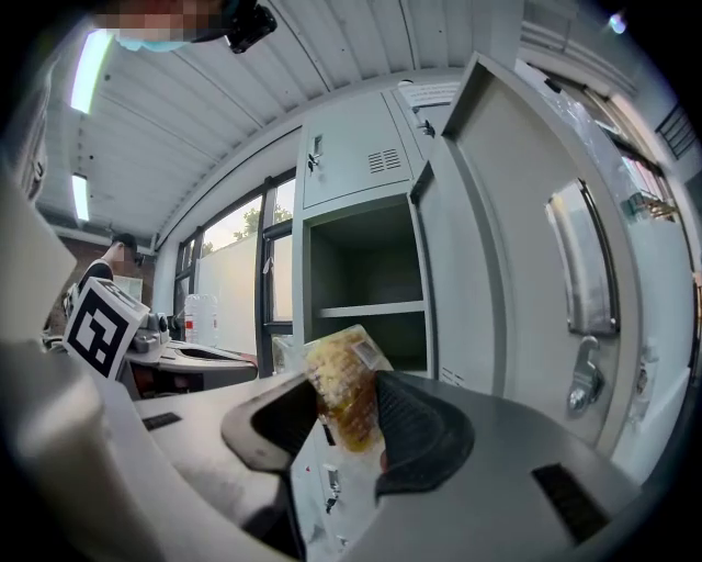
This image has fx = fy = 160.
How big is the depth gap between the door @ column 494, row 243 and the point at column 369, row 392? Report lengths in mm. Use a full sentence.
=> Subtracting the depth of the point at column 369, row 392 from that of the door @ column 494, row 243 gives 30 mm.
Checking: how far is the point at column 303, row 240 from my camera right now? Report lengths in mm. Use a full sentence.
=> Seen from the camera, the point at column 303, row 240 lies at a depth of 365 mm.
From where this photo was taken, how far away is the point at column 235, row 343? Report lengths in mm. Use a full sentence.
=> The camera sees the point at column 235, row 343 at a depth of 1466 mm.
Now determine: the point at column 365, row 181 or the point at column 425, row 234, which is farther from the camera? Use a full sentence.
=> Of the point at column 365, row 181 and the point at column 425, row 234, the more distant from the viewpoint is the point at column 365, row 181.
What depth would a depth sensor at the camera report for the point at column 449, row 375? Report lengths in mm. Use a full sentence.
=> From the lens, the point at column 449, row 375 is about 203 mm away.
